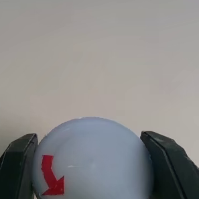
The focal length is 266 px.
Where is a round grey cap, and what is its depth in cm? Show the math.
Pixel: (91, 174)
Endpoints: (32, 176), (152, 176)
Span in the image = 152 - 32 = 120 px
True span ~ 4.9 cm
Distance from the camera = focal length * true span / span in the image = 266 * 4.9 / 120 = 10.9 cm
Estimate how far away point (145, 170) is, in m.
0.107
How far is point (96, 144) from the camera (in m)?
0.109
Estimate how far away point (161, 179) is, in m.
0.100
